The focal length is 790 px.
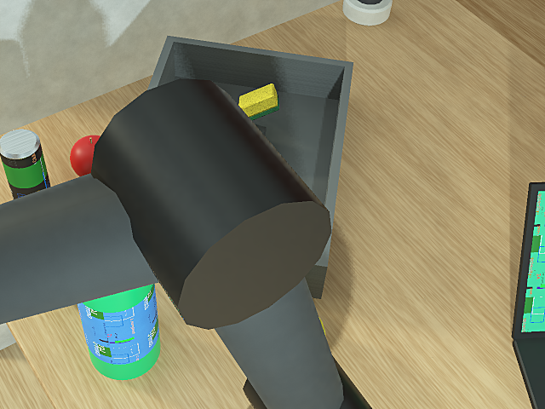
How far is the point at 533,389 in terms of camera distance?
0.98 meters

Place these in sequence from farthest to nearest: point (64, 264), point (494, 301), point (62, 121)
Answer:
point (62, 121)
point (494, 301)
point (64, 264)

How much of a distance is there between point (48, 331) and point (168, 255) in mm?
668

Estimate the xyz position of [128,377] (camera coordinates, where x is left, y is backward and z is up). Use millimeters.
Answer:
(175, -962, -209)

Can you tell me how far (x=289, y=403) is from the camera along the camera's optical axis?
646mm

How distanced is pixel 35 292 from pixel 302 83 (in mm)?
885

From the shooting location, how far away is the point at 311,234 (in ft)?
1.39

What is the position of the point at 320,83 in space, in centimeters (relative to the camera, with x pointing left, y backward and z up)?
(-7.8, -128.2, 19.5)

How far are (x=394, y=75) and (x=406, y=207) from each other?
292 millimetres

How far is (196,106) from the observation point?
42.2 cm

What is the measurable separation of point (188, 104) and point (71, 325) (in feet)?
2.16

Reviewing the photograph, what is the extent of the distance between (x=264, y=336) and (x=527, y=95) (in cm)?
96.9

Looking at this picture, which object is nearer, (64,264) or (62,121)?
(64,264)

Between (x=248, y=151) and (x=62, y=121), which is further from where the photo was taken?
(x=62, y=121)

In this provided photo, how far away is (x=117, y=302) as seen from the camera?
834mm

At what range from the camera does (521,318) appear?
1014 millimetres

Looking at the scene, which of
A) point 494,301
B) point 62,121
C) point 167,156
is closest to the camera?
point 167,156

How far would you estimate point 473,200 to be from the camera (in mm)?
1185

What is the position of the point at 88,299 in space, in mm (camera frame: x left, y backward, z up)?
(108, -464, -56)

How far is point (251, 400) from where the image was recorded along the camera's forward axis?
0.78 metres

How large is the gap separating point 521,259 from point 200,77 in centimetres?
60.3

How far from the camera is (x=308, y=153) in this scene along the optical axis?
1222mm

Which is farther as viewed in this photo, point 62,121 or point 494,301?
point 62,121
